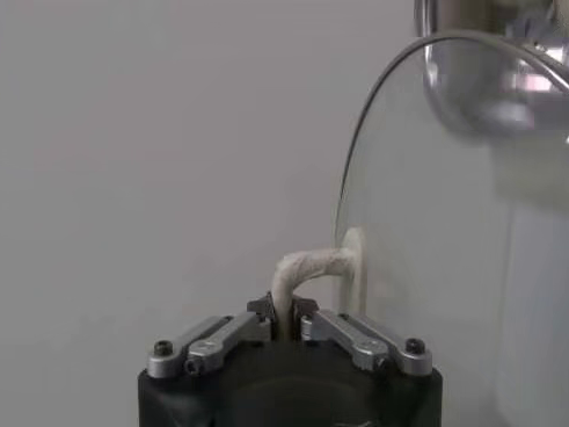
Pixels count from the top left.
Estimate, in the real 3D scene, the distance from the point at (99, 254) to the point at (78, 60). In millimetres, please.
Taking depth into account, the point at (99, 254) and the point at (78, 60) are 278 mm apart.
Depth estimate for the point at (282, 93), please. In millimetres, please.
Relative to the camera, the point at (282, 93) sits at a depth of 530 mm.
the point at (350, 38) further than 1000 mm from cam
No
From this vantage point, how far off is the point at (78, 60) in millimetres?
The depth of the point at (78, 60) is 509 mm.
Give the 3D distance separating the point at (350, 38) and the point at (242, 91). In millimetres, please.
Measured point to point, the point at (350, 38) and the point at (242, 91) are 162 mm apart.
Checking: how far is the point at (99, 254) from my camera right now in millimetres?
The camera sees the point at (99, 254) at a depth of 554 mm.
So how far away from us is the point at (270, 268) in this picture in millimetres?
From where the picture was taken, the point at (270, 268) is about 566 mm away.
